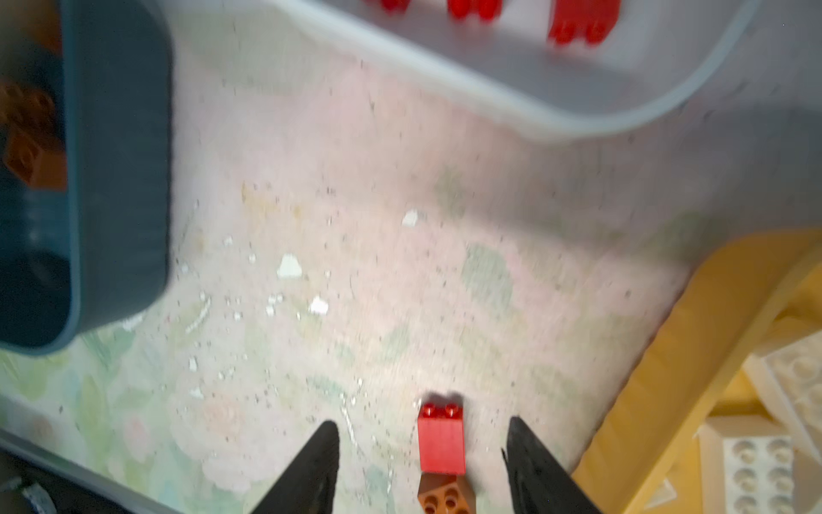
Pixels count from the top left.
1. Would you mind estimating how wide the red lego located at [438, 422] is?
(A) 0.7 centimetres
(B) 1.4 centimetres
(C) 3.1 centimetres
(C)
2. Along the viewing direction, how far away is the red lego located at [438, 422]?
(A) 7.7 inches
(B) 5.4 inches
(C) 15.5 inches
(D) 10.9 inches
(A)
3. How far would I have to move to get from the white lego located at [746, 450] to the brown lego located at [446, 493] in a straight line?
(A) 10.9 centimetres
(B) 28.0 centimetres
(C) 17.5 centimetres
(C)
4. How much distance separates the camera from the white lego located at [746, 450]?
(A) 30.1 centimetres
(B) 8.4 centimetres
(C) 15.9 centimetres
(C)
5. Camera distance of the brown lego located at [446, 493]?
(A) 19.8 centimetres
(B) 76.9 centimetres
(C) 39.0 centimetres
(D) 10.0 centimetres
(A)
